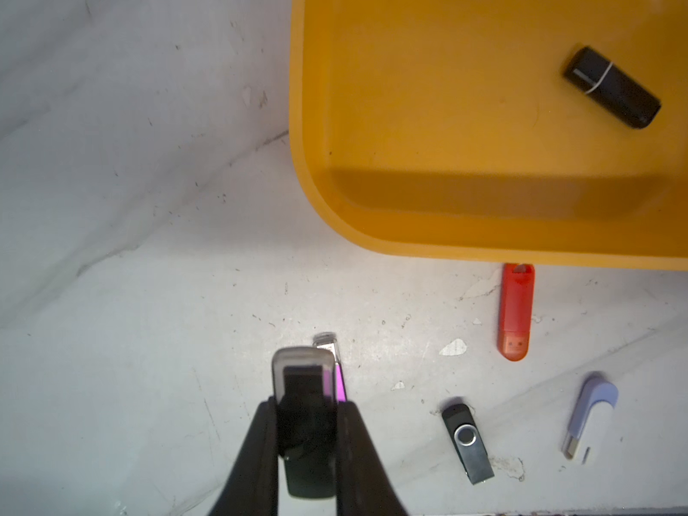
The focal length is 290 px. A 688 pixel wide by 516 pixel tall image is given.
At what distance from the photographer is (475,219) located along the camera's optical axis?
19.4cm

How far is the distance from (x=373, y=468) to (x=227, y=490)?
3.3 centimetres

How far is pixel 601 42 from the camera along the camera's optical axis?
0.606 ft

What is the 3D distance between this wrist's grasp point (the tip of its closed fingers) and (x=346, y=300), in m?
0.107

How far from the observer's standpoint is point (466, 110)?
0.603ft

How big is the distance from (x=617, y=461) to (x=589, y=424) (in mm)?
39

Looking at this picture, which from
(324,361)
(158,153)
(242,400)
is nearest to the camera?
(324,361)

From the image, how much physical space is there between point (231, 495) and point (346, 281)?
5.68 inches

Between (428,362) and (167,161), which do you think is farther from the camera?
(428,362)

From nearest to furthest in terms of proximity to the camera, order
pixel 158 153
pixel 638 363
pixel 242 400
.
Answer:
1. pixel 158 153
2. pixel 242 400
3. pixel 638 363

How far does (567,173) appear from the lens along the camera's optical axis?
0.641 ft

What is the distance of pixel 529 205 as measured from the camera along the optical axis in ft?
0.644

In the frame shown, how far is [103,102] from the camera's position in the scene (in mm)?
167

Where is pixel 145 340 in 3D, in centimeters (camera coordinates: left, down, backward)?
(14.1, 5.5, -19.2)

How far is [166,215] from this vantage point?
7.11 inches

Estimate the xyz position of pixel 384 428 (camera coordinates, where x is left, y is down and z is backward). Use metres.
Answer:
(-0.027, 0.115, -0.215)

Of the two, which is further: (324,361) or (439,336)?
(439,336)

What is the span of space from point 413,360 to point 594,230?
13.6 centimetres

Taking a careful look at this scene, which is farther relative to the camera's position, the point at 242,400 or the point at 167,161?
the point at 242,400

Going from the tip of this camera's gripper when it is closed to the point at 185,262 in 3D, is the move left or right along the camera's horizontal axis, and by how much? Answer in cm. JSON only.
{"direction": "left", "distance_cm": 9.7}

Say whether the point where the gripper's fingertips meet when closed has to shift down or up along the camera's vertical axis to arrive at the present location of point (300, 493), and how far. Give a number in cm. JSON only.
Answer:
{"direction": "down", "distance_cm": 2.1}

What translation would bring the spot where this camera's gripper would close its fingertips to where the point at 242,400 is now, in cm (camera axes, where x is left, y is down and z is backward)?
(6.4, 4.7, -10.8)

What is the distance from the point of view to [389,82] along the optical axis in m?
0.177

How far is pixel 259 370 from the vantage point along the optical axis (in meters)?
0.201

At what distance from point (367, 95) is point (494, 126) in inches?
3.11

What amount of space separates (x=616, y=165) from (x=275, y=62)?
0.218m

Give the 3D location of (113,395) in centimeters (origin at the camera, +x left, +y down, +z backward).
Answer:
(16.9, 9.5, -19.6)
